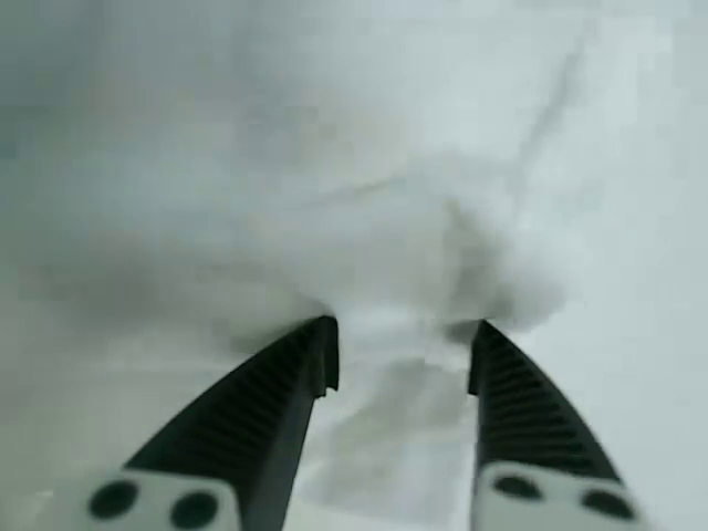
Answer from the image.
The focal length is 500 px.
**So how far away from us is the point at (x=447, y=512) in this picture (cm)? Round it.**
17

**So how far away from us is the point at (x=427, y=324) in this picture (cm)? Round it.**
14

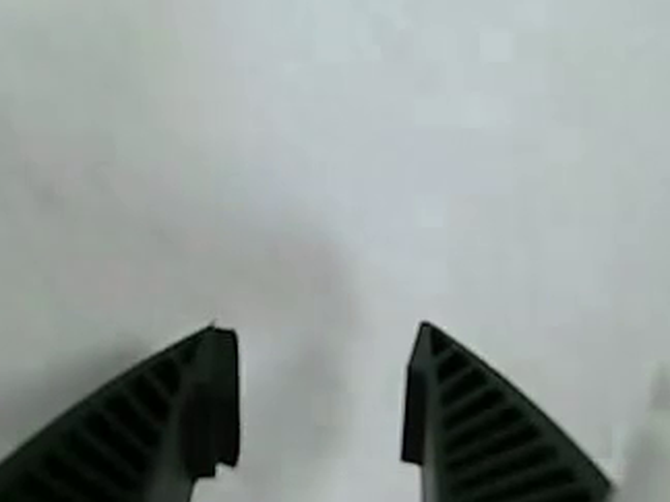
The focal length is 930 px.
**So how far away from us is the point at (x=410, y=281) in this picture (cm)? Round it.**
14

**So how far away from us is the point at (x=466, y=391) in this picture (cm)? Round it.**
12

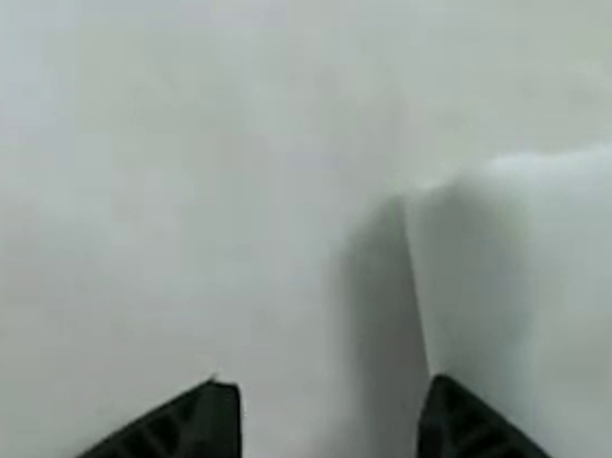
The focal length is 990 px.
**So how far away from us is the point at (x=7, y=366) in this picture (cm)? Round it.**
14

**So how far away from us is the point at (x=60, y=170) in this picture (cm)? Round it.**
14

